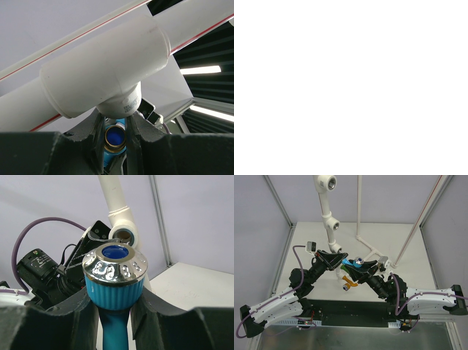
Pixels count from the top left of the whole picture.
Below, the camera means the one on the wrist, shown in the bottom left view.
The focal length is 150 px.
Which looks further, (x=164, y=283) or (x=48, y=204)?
(x=164, y=283)

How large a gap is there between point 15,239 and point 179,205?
78.4cm

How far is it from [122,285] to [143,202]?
2.759 feet

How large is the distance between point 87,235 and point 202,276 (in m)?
0.73

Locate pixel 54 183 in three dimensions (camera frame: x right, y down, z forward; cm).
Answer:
(-25.7, -32.7, 59.7)

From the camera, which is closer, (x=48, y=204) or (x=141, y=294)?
(x=141, y=294)

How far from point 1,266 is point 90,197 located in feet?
1.55

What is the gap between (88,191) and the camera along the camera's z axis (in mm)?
669

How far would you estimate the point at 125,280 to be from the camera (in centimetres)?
7.9

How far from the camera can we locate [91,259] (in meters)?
0.09

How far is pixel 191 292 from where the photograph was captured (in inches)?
26.77

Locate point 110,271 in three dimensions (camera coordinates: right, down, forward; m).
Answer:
(-0.004, 0.005, 0.081)

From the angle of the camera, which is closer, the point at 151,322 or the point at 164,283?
the point at 151,322

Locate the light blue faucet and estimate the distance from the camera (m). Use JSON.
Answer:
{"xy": [115, 271], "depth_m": 0.080}

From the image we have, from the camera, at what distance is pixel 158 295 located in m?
0.73

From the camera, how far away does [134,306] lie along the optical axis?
0.10 metres

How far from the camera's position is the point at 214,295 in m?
0.62

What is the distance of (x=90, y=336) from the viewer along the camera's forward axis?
86mm
